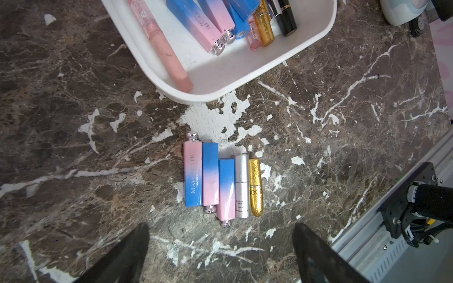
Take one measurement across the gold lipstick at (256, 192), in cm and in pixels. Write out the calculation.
Real size ≈ 7.3 cm
Edges: (255, 158), (257, 216)
Apparent size = √((257 − 255)² + (216 − 158)²) = 58 px
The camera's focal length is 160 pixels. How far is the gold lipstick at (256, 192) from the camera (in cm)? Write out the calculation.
Depth = focal length × real size / apparent size = 160 × 7.3 / 58 = 20.1 cm
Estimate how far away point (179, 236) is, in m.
0.194
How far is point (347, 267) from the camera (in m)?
0.062
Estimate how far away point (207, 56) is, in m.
0.206
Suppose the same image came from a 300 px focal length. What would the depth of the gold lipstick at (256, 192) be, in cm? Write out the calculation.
Depth = focal length × real size / apparent size = 300 × 7.3 / 58 = 37.8 cm
